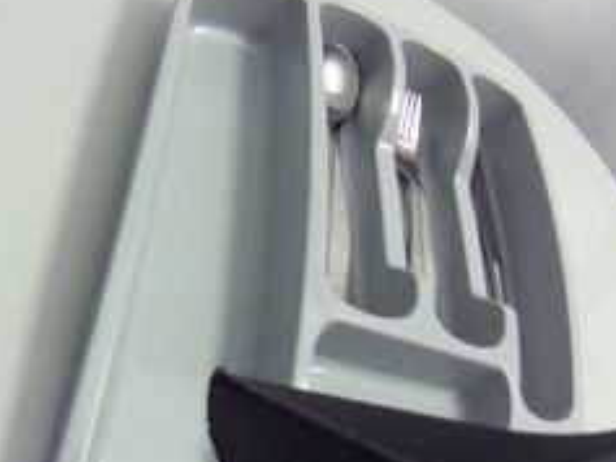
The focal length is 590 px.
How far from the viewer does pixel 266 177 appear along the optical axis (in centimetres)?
34.0

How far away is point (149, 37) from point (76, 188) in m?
0.14

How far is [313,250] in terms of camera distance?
27.0 cm

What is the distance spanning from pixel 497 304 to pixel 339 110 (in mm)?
163

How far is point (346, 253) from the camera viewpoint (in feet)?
1.13

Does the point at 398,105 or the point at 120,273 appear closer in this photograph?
the point at 120,273

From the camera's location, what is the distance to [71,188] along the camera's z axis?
281 mm

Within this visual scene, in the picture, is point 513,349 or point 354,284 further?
point 354,284

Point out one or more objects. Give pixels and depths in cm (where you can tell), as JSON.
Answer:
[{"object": "grey drawer organizer", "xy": [165, 263], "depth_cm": 28.3}, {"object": "spoon", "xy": [333, 68]}]

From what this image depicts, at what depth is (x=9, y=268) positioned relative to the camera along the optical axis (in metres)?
0.24

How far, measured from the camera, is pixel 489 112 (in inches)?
18.20

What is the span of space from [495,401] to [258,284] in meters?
0.14

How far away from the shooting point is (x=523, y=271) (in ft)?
1.30

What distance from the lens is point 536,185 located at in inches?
16.18

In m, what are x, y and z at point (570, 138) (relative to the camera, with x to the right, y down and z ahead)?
(0.301, -0.096, 0.609)

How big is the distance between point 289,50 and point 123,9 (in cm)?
12.0

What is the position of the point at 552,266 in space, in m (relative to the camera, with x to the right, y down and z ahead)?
(0.168, 0.022, 0.376)

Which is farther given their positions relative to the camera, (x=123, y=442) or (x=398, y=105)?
(x=398, y=105)
